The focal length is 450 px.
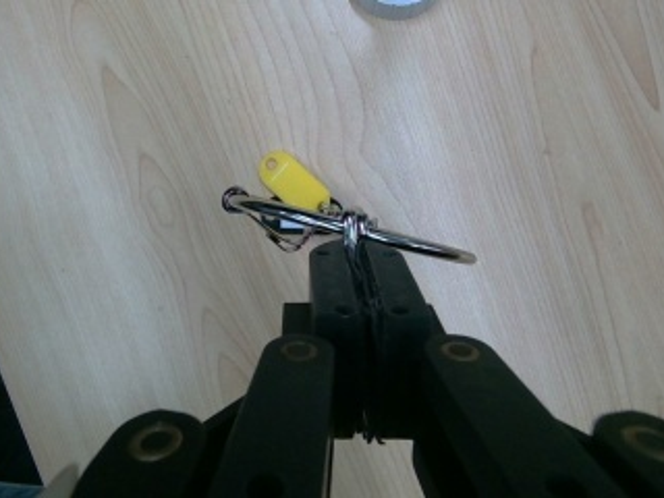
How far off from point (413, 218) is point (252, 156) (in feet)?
0.322

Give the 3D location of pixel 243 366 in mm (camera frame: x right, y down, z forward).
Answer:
(-51, 68, 259)

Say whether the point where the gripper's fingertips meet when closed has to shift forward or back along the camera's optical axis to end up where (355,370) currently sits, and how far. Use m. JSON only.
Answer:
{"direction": "back", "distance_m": 0.032}

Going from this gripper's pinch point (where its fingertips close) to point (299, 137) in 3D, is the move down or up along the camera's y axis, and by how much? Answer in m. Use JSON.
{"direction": "up", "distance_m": 0.069}

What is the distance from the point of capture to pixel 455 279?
0.850 ft

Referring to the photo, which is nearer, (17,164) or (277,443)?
(277,443)

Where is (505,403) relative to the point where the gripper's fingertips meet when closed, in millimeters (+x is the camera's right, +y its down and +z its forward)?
(19, 14, -53)

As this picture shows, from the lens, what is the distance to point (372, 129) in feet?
0.835

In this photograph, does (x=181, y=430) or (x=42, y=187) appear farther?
(x=42, y=187)

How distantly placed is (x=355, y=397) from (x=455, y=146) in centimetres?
20.4

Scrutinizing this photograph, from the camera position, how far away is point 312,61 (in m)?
0.253

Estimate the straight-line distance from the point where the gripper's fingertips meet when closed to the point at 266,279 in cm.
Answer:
15.1

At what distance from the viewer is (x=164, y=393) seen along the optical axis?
25.9cm

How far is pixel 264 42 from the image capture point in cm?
25.2

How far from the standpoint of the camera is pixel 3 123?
253 millimetres

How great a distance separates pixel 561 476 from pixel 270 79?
0.244 metres

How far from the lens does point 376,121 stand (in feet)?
0.834

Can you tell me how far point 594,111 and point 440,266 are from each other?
120mm

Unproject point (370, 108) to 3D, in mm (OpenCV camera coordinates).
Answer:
(21, -79, 254)

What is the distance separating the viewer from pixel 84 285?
25.7 centimetres

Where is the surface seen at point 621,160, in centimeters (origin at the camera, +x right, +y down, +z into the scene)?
(16.1, -4.9, 25.6)

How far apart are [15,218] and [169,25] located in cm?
14.4

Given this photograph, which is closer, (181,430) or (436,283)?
(181,430)

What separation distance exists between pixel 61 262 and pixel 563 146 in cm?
29.4

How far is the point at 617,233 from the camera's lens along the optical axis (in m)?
0.258
